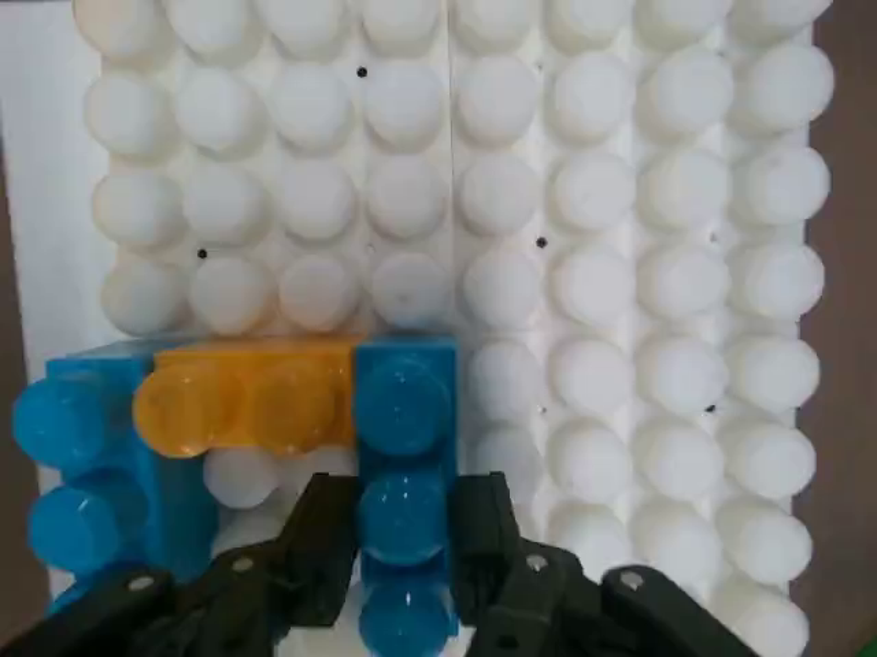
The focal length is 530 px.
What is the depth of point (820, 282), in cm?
17.6
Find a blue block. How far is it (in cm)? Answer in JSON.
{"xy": [129, 505], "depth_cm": 15.5}
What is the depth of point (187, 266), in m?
0.193
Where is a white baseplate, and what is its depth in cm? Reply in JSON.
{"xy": [577, 185], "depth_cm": 17.5}
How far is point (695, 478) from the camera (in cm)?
18.5
